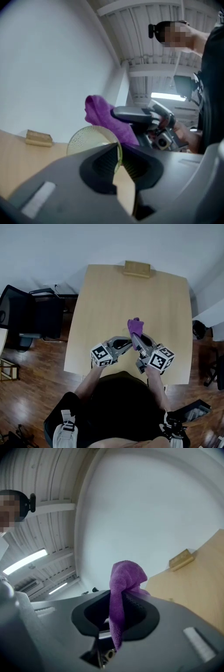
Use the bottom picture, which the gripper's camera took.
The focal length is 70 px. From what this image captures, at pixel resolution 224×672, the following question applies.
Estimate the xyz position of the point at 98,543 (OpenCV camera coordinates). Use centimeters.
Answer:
(-25.3, -29.7, 118.3)

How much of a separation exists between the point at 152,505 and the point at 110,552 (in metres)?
0.835

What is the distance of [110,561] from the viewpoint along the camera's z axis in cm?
118.3

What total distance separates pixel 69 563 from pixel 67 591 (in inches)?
64.13

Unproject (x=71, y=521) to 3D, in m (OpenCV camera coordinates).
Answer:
(-0.998, -0.924, 1.355)

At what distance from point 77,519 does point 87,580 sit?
252.6 centimetres

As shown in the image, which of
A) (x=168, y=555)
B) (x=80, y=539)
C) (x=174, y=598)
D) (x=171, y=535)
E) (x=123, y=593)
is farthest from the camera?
(x=80, y=539)

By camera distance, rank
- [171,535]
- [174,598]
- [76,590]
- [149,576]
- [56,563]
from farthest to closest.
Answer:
[76,590] > [56,563] > [149,576] > [171,535] > [174,598]

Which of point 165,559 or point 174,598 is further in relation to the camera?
point 165,559

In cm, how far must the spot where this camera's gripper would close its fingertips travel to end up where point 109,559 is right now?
106.7

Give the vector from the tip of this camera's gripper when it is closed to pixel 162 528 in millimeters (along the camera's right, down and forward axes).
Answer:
(450, -330, 360)

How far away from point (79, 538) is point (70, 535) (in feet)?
1.575

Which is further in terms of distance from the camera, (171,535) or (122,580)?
(171,535)

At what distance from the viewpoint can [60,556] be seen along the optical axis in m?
1.954

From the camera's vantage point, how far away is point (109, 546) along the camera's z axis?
102.4 cm

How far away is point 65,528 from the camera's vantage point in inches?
60.81

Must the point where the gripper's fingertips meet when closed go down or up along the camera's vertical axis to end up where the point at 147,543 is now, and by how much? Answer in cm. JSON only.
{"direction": "up", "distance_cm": 21.8}

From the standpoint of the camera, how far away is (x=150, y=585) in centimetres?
62.6

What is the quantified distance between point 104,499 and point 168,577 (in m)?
1.180

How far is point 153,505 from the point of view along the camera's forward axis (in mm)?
420

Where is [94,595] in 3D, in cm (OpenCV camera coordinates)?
(-2.4, 4.6, 8.2)

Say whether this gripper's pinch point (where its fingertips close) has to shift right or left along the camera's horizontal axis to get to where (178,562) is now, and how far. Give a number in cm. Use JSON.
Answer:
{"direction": "right", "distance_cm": 54.6}

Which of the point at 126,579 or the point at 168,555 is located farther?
the point at 168,555

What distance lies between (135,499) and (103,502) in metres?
0.473

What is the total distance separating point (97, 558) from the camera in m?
1.413

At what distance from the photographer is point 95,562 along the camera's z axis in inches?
60.77

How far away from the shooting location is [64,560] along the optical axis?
240.6cm
